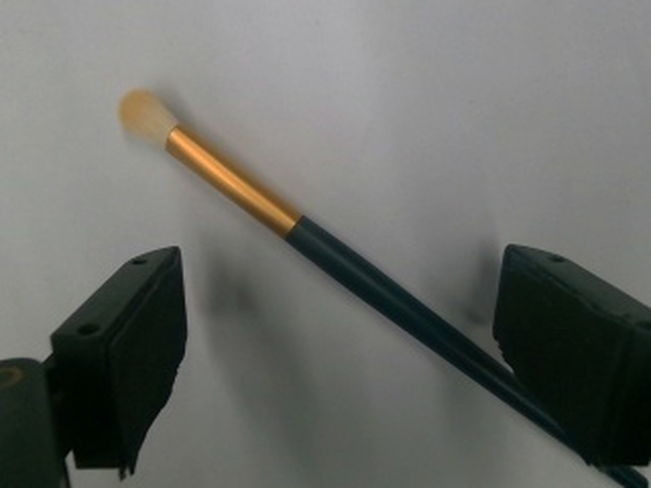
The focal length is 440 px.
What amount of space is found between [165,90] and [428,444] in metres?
0.109

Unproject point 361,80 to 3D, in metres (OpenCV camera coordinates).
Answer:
(0.008, -0.037, 0.101)

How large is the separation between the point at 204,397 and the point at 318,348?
0.033 metres

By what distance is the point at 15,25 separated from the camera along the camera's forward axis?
10.1 cm

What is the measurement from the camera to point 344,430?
11.5 cm

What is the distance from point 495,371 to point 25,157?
12.7 centimetres

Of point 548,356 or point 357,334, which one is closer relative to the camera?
point 548,356

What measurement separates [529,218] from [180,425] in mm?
103

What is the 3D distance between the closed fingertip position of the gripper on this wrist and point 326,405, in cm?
3.5

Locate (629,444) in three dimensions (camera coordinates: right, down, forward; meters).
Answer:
(0.043, 0.029, 0.066)

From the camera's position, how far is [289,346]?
0.366ft

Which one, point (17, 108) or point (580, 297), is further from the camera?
point (17, 108)

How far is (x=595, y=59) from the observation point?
98 mm

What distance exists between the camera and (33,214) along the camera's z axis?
109 mm

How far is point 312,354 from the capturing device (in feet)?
0.367

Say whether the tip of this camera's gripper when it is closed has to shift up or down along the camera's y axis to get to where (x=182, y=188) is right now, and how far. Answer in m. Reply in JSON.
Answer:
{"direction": "up", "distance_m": 0.020}

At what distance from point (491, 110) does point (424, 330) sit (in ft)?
0.172

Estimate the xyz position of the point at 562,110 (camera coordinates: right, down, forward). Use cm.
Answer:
(5.2, -2.9, 10.0)

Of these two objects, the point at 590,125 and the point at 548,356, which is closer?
the point at 548,356

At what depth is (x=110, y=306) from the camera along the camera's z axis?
0.065 m

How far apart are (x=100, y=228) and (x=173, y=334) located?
43mm

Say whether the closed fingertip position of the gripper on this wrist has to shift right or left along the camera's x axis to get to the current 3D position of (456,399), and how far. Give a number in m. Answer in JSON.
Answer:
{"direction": "right", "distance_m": 0.030}

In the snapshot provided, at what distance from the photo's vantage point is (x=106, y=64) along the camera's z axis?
4.01 inches

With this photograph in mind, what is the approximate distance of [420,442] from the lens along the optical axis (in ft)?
0.376

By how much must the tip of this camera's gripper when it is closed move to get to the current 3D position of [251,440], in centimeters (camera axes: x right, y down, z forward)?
(-2.2, 4.6, 0.4)
